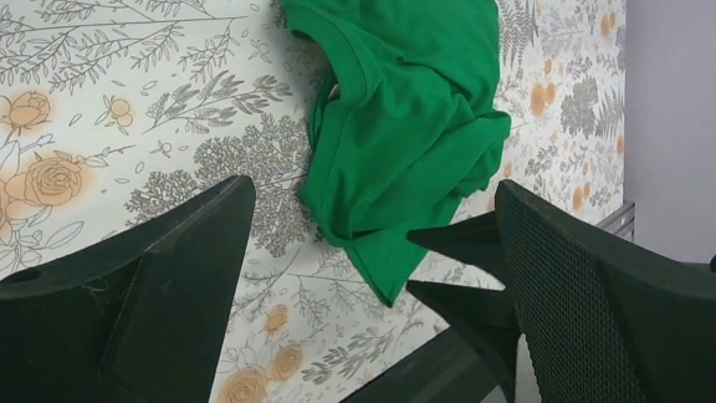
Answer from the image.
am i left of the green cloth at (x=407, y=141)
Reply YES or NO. YES
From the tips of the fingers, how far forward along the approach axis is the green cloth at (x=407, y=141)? 6.8 inches
